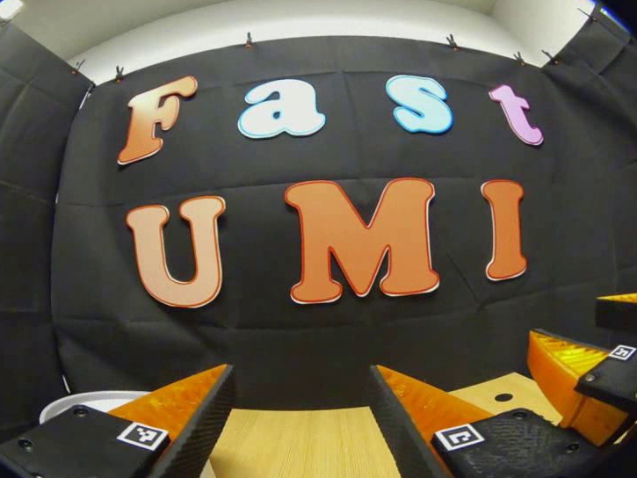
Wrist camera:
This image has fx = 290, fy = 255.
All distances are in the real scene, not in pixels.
Prompt: Distance of point [470, 343] relative to point [381, 76]?
Response: 94.9 cm

Prompt: For this image, is point [360, 261] less than 140 cm away from the camera? Answer yes or no.
Response: yes

Prompt: I want the one farther from the camera, point [337, 361] or point [161, 409].
Response: point [337, 361]

Prompt: Please tell me the depth of point [336, 286] as seen from the camera.
Response: 67.6 cm

Prompt: Could you estimate how far point [470, 343] is from the camera?
Response: 70.7 cm

Prompt: quick q: point [381, 76] under 40 cm from the cam? Answer yes or no.
Response: no

Prompt: How far does point [358, 148] lie from the point of view of this shot?
Response: 69.5 cm

